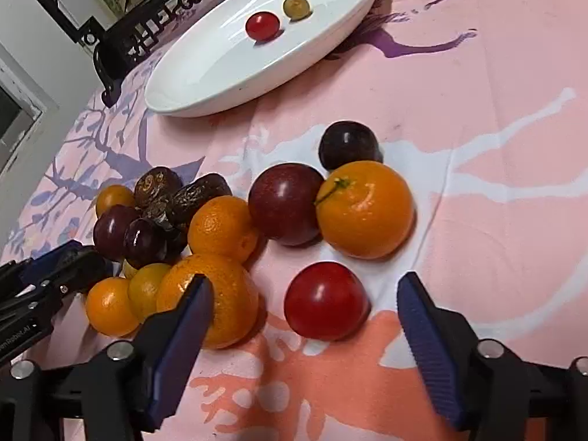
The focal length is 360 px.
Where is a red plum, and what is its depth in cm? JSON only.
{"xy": [325, 300], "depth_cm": 12.3}
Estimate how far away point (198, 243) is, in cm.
16.5
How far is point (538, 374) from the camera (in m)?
0.066
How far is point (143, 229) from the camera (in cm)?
18.4
